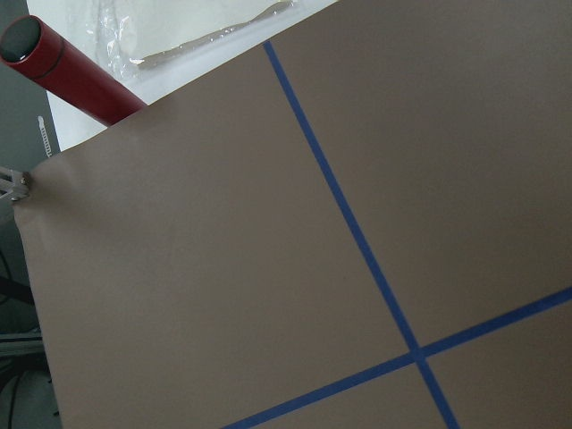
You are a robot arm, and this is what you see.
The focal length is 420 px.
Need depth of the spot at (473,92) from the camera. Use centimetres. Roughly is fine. 43 cm
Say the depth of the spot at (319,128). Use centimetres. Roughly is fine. 46 cm
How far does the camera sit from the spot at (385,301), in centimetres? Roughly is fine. 40 cm
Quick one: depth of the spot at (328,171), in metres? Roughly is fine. 0.45 m
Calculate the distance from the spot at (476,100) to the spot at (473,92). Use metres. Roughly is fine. 0.01 m
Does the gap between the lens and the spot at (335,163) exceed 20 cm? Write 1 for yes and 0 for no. 1
